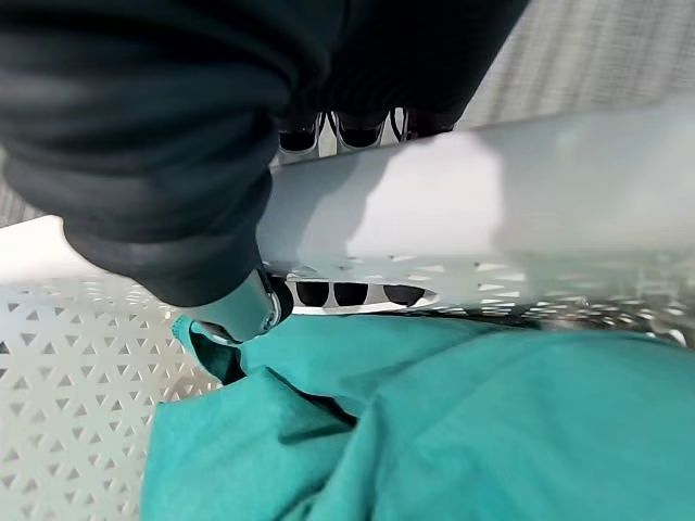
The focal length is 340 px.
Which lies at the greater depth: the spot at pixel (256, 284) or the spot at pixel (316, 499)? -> The spot at pixel (316, 499)
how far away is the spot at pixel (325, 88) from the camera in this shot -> 69 millimetres
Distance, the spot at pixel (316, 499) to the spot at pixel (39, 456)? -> 146 millimetres
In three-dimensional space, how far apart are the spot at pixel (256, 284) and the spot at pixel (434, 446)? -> 78 millimetres
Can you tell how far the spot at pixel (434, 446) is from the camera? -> 109 millimetres
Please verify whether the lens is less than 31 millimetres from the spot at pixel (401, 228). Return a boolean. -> False
